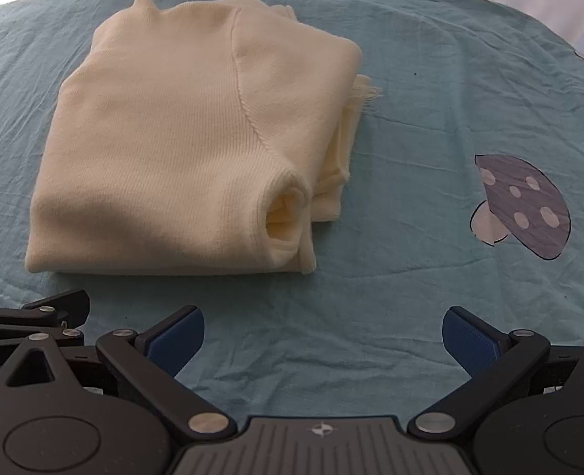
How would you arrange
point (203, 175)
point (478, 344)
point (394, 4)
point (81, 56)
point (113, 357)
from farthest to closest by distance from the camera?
point (394, 4), point (81, 56), point (203, 175), point (478, 344), point (113, 357)

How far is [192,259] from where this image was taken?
19.4 cm

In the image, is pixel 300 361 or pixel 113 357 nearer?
pixel 113 357

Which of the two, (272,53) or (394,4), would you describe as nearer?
(272,53)

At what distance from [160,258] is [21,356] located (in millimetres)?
129

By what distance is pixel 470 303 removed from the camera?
22.3 cm

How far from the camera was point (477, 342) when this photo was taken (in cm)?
10.4

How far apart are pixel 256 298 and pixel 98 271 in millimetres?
101

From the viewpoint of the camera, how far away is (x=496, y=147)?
275mm

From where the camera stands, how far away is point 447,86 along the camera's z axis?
300mm

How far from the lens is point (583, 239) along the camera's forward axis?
0.239 metres

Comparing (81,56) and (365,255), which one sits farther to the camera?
(81,56)

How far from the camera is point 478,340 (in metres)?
0.104

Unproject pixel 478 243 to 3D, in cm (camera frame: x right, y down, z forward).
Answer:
(12.6, 0.5, 24.0)

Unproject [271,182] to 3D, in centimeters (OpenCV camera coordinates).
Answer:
(-1.0, -2.6, 18.3)

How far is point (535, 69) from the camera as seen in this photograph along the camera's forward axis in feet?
1.034

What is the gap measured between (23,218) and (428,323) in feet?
1.009

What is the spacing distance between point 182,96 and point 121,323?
15.3cm

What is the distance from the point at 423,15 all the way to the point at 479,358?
39.2 centimetres

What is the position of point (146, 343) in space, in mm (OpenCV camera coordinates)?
(-39, 28, 95)

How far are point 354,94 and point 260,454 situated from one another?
25.0cm

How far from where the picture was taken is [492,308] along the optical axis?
0.217 m

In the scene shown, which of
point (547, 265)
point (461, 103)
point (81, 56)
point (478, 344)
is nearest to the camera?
point (478, 344)
